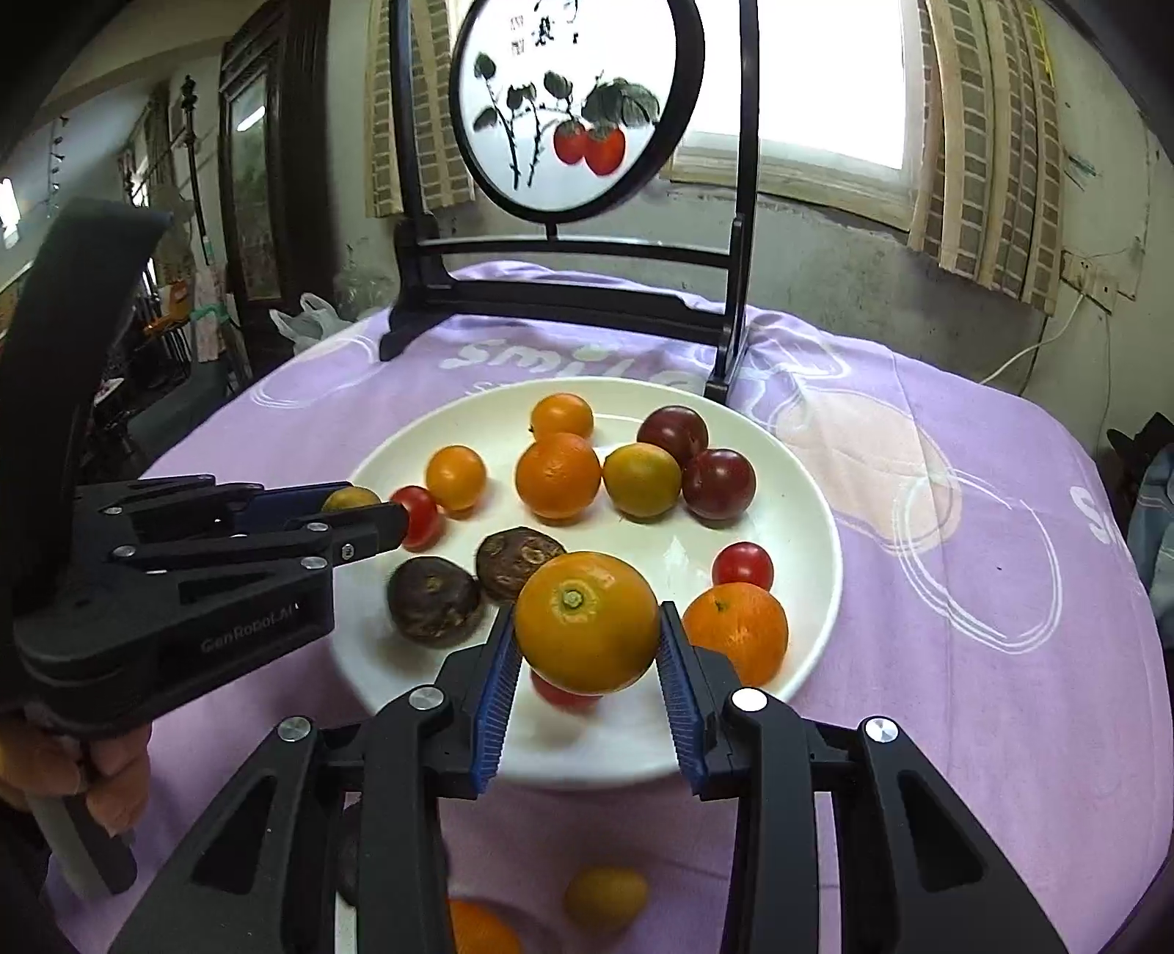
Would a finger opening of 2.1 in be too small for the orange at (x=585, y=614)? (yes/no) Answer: no
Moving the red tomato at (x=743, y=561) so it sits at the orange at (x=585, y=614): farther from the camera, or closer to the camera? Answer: closer
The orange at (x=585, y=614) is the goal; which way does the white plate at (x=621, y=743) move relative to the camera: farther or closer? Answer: closer
